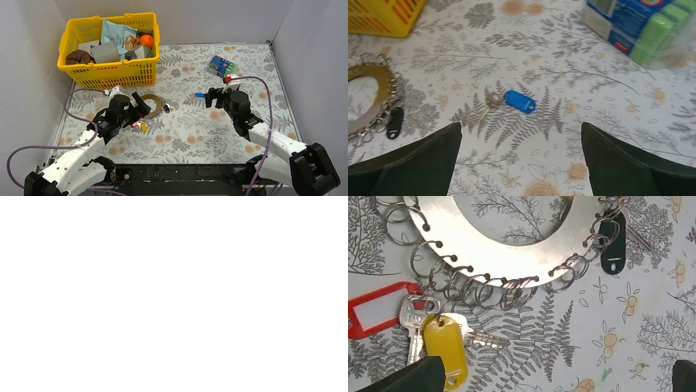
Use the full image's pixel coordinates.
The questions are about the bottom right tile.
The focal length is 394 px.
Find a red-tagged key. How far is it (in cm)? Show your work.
Position in the image: (373, 308)
Edge pixels: (372, 292), (386, 328)
Size in the image = √((386 − 372)² + (328 − 292)²) = 39 px
Real size ≈ 2.2 cm
Depth = focal length × real size / size in the image = 394 × 2.2 / 39 = 22.2 cm
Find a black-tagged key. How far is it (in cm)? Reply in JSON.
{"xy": [611, 241], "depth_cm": 29.4}
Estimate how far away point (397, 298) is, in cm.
22.4
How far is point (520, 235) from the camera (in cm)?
25.9
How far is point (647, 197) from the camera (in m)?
0.312
